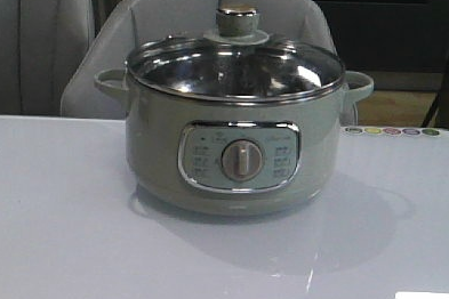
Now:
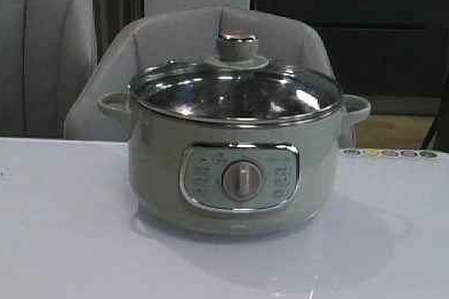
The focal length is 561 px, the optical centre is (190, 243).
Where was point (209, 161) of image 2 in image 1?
[208, 140]
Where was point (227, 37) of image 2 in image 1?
[227, 11]
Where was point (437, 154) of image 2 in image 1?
[439, 132]
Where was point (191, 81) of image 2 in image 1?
[189, 57]
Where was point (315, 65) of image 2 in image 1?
[317, 40]
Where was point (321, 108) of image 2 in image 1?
[323, 85]
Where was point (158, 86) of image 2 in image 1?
[156, 62]
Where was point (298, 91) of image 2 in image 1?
[300, 68]
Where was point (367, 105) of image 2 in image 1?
[370, 82]
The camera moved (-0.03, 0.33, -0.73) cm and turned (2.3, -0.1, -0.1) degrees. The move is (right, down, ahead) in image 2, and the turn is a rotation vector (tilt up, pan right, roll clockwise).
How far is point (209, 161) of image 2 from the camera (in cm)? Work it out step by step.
Same point in image 1: (208, 140)
Lens distortion: small
Corrected for the turn = (208, 140) rotated by (-2.3, 0.1, 0.1) degrees = (209, 163)
Shift in y = 163 − 161 = 2 px, too small to triangulate
Depth by eye ≈ 55.3 cm
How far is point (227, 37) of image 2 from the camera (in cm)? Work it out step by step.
Same point in image 1: (227, 11)
Lens distortion: small
Corrected for the turn = (227, 11) rotated by (-2.3, 0.1, 0.1) degrees = (228, 37)
Shift in x = 228 − 227 = 1 px, too small to triangulate
Depth by eye ≈ 60.5 cm
